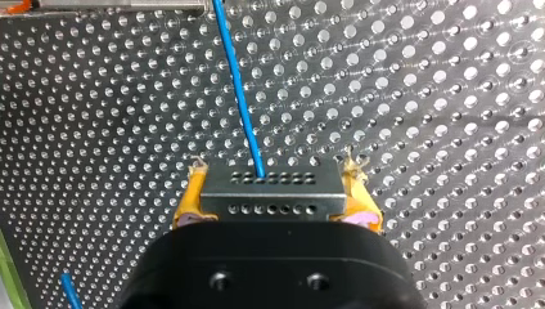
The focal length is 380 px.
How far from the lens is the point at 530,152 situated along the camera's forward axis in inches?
10.77

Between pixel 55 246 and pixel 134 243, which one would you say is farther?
pixel 55 246

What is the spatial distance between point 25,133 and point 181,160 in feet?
0.676

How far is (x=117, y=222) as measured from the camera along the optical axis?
1.453 feet

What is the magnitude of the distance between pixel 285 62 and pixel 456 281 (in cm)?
23.3

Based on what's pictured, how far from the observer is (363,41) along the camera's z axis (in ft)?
0.936

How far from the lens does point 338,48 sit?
0.960ft

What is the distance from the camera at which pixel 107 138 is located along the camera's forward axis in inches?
15.86

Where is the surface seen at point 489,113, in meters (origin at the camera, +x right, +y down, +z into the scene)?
(0.154, -0.032, 0.274)

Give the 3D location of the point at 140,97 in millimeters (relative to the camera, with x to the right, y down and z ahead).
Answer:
(-126, -59, 370)

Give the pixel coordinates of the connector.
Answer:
(270, 184)

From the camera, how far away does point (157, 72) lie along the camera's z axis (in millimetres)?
354

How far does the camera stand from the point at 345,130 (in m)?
0.314

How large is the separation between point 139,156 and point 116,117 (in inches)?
1.76

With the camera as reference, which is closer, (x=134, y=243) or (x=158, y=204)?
(x=158, y=204)

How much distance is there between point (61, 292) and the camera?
53.4cm

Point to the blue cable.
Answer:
[241, 97]

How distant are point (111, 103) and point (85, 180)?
10.8 centimetres

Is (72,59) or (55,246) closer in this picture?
(72,59)
